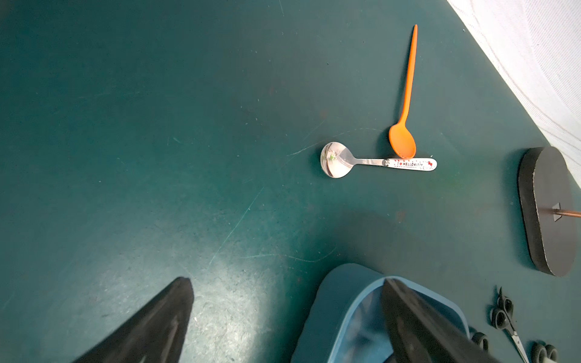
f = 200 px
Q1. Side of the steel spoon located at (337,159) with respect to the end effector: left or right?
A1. Looks like right.

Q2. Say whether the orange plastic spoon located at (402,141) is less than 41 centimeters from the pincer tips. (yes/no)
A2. Yes

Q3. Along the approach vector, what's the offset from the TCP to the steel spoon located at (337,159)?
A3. 5.3 inches or so.

